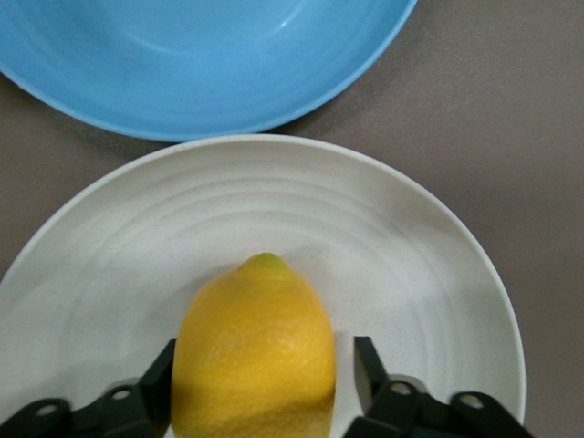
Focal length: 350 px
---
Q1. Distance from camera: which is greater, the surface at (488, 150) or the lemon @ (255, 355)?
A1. surface at (488, 150)

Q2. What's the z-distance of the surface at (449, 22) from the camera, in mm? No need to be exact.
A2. 161

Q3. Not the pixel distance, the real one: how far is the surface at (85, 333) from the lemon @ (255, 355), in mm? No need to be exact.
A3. 86

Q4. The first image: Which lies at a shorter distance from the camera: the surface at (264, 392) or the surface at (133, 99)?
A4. surface at (264, 392)

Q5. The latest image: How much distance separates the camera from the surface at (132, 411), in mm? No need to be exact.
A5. 99

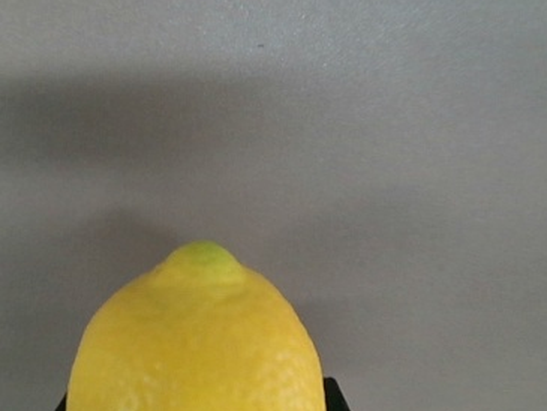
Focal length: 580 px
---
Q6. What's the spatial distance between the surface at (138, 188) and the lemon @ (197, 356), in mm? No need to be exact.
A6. 80

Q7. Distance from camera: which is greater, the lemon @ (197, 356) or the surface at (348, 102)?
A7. surface at (348, 102)

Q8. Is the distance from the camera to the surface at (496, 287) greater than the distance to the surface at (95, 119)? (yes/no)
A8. yes

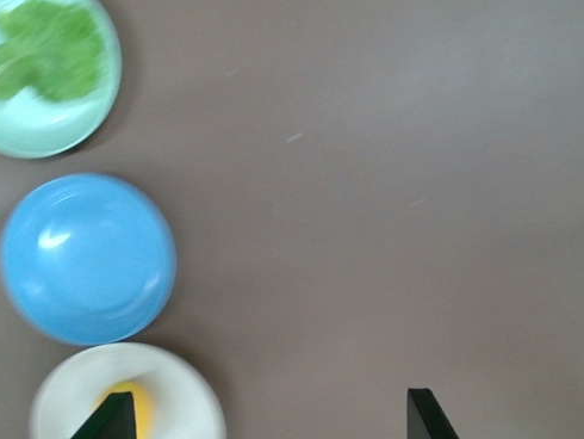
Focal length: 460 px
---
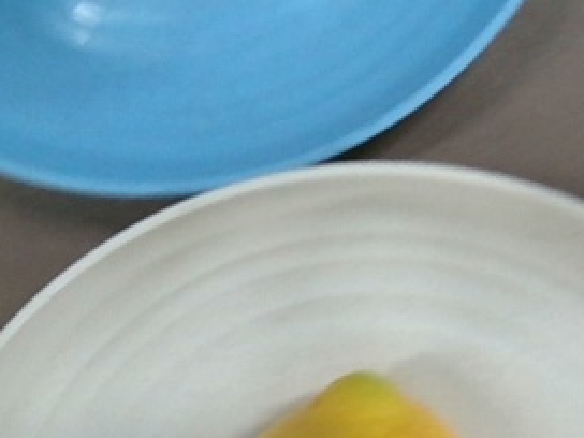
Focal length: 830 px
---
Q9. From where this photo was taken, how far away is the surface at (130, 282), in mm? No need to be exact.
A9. 184

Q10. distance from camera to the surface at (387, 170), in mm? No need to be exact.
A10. 172

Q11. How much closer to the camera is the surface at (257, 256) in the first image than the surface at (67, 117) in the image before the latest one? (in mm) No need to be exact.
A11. 389

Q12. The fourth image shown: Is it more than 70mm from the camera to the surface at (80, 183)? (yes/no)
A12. yes

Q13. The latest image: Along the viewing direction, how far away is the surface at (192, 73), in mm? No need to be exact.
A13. 201

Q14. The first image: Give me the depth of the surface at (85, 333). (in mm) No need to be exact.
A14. 149

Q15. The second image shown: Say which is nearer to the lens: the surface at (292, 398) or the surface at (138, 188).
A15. surface at (292, 398)

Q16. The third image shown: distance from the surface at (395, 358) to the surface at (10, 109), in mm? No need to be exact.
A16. 528

